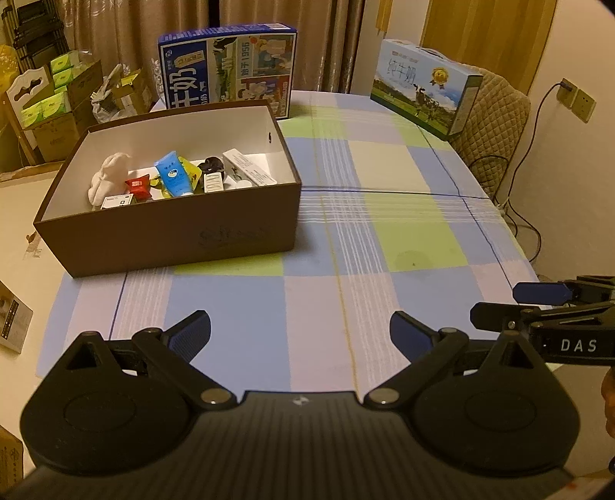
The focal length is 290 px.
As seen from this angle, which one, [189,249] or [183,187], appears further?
[183,187]

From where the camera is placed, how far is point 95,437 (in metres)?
0.037

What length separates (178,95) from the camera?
485mm

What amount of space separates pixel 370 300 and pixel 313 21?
1.559 metres

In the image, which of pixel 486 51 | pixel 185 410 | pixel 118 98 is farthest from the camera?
pixel 118 98

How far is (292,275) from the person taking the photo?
1.224 feet

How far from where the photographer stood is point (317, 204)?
1.535ft

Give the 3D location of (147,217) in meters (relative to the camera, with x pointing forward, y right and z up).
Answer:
(0.285, -0.171, 0.030)

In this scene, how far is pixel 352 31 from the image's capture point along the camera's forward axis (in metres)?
1.239

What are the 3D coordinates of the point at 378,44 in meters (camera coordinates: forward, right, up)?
(1.027, 0.349, 0.899)

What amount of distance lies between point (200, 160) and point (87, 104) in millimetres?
992

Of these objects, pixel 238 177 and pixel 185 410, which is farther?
pixel 238 177

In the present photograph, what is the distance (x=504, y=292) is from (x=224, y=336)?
1.394 ft

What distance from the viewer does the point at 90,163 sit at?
40.2cm

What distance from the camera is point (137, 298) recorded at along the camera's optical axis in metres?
0.323

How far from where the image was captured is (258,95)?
22.25 inches

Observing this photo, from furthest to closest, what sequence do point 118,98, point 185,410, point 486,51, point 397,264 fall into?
point 118,98
point 486,51
point 397,264
point 185,410

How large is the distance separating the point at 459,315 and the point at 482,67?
2.849ft

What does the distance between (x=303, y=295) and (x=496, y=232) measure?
1.320ft

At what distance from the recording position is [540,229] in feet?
2.509

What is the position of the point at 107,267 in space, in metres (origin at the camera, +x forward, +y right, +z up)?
(0.327, -0.264, -0.031)

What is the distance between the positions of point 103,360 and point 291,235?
0.316m
